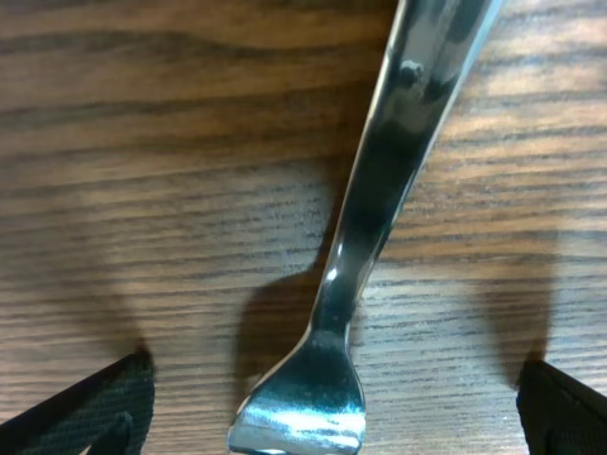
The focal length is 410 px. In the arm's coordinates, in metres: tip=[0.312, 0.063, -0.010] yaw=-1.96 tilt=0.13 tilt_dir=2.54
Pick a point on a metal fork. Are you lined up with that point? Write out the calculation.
Metal fork: pixel (302, 411)
Going straight down, the gripper lands at: (334, 373)
Error right in the picture ≈ -0.005 m
Error up in the picture ≈ 0.005 m, ignoring height (the point only appears below the landing spot because of the viewpoint)
Picture right, in the arm's axes = (cos(yaw), sin(yaw)) = (cos(-1.96), sin(-1.96)) = (-0.379, -0.925)
Picture up, in the arm's axes = (-sin(yaw), cos(yaw)) = (0.925, -0.379)
Move = error right * picture right + error up * picture up = -0.005 * (-0.379, -0.925) + 0.005 * (0.925, -0.379) = (0.007, 0.003) m
Goal = tip + move = (0.312, 0.063) + (0.007, 0.003) = (0.319, 0.066) m
Length of the move = sqrt(0.007^2 + 0.003^2) = 0.008 m
Lined up (within 0.02 m)? 0.008 < 0.02, so yes
